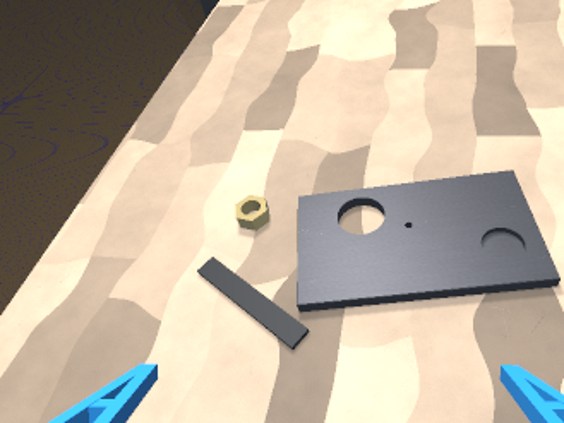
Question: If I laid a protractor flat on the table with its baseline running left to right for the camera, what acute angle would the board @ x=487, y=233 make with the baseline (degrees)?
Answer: 2°.

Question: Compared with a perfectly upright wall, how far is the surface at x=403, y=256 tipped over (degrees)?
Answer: 90°.

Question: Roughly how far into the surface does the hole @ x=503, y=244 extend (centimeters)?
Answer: 0.5 centimeters.

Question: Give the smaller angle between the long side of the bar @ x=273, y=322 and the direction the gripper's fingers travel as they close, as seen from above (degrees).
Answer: 40°.

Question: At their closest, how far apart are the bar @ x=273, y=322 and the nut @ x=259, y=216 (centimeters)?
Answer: 3.5 centimeters.

